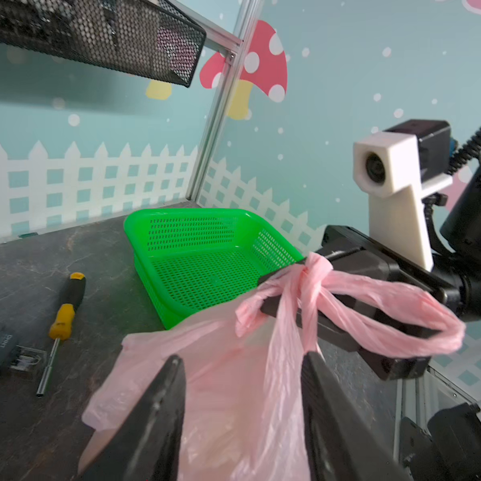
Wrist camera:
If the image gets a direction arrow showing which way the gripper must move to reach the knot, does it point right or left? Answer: right
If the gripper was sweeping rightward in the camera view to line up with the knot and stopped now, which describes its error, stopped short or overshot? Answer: stopped short
